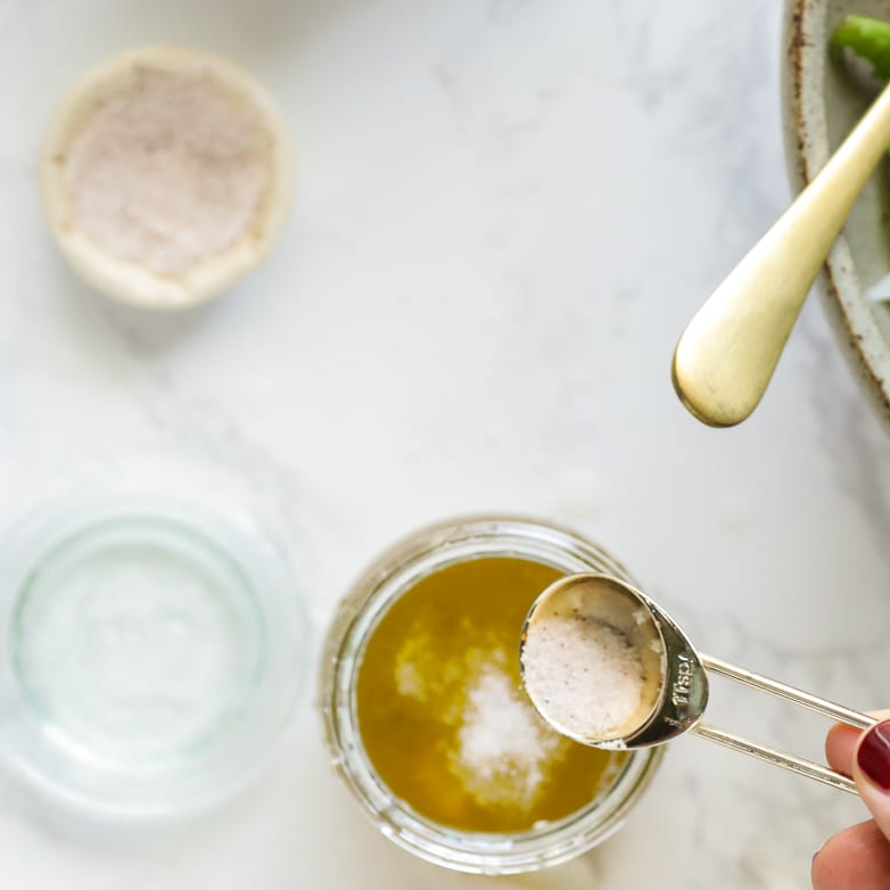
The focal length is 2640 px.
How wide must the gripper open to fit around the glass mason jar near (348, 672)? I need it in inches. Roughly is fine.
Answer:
about 3 in
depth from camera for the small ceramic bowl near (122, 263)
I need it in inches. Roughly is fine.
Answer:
about 22 in
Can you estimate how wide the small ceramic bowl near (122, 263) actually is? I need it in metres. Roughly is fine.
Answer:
about 0.05 m
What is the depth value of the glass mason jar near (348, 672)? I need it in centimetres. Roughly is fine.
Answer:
about 55 cm
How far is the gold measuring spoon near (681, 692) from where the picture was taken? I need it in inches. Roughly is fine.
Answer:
about 20 in
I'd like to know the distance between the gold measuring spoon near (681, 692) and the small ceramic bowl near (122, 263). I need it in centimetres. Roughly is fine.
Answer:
about 16 cm
